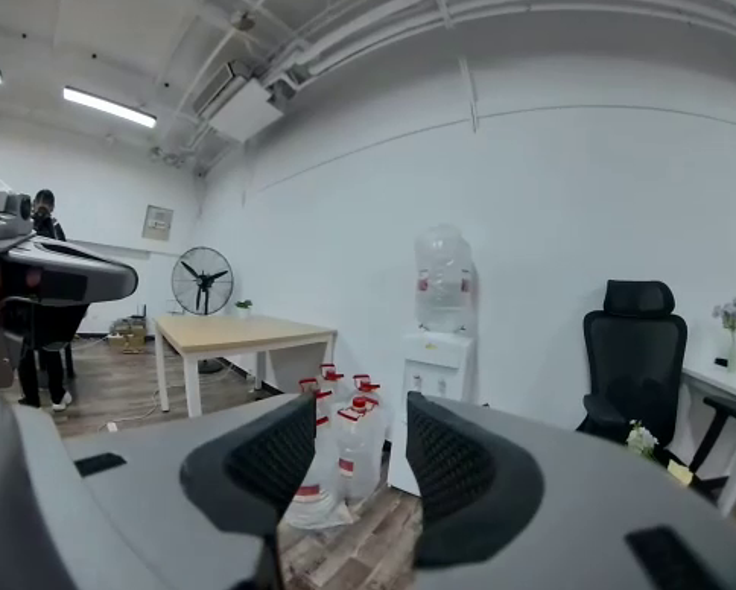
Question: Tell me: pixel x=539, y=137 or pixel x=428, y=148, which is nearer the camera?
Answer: pixel x=539, y=137

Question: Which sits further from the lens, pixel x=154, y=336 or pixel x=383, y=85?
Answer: pixel x=154, y=336

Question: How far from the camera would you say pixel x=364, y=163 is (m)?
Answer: 1.54

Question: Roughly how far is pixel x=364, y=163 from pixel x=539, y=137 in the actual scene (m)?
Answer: 1.15

